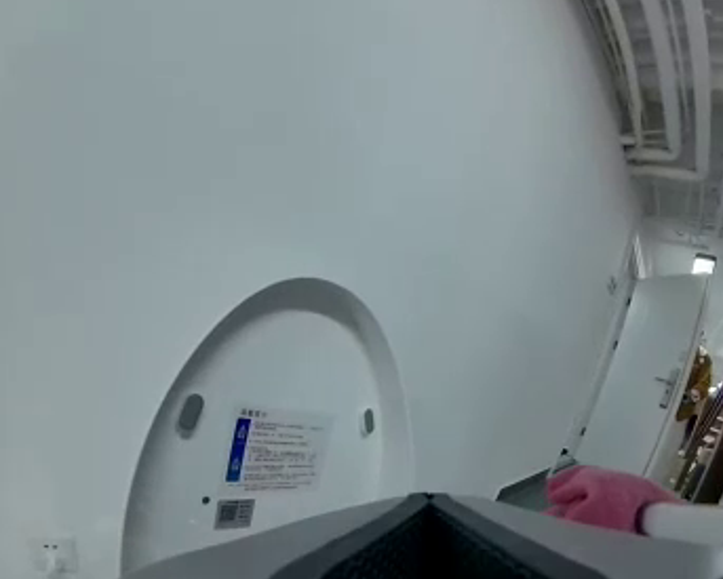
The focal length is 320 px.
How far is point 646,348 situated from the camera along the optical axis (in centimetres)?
201.1

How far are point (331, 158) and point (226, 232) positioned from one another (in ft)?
0.710

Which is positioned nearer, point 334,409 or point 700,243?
point 334,409

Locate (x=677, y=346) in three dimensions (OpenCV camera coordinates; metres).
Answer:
(2.482, 0.354, 1.741)

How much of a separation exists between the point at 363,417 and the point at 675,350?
2789 mm

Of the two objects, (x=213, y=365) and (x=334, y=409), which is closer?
(x=213, y=365)

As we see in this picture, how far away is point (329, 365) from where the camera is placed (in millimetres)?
432

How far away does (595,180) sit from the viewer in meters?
1.299

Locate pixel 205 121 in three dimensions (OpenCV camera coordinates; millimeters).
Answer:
(-225, -242, 431)

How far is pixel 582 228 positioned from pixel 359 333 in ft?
4.435

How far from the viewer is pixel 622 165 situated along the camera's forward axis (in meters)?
1.566

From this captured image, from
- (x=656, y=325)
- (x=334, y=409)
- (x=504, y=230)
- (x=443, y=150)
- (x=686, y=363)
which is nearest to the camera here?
(x=334, y=409)

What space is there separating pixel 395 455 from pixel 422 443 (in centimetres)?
41.0

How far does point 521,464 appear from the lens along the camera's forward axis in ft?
4.352

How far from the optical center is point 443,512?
81mm

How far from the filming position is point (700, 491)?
4.545ft

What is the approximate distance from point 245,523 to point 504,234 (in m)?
0.930

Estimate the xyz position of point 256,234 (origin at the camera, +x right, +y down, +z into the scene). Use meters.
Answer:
(-0.163, -0.086, 0.500)

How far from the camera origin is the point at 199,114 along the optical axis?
0.425 m

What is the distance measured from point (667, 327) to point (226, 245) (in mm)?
3081

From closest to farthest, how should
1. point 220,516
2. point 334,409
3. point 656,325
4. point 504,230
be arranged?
point 220,516, point 334,409, point 504,230, point 656,325

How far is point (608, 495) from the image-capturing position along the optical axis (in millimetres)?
133

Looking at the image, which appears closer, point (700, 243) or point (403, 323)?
point (403, 323)
